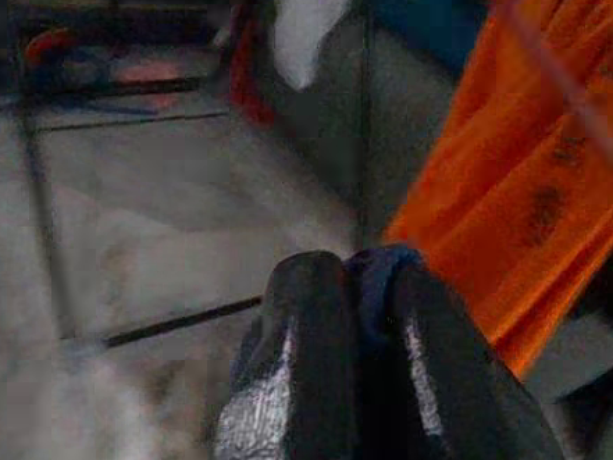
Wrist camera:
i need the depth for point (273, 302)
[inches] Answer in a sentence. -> Along the camera's viewing axis, point (273, 302) is 3.2 inches out.
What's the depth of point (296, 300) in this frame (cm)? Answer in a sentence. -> The z-distance from the camera to point (296, 300) is 7.5 centimeters.
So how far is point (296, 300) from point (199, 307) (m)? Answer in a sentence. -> A string stretched from point (296, 300) to point (199, 307) would measure 0.945 meters.
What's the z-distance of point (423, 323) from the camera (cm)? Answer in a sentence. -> The distance from the camera to point (423, 323) is 7.0 centimeters.
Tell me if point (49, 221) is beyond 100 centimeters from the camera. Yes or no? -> no
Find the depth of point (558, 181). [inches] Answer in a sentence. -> Point (558, 181) has a depth from the camera of 14.8 inches.
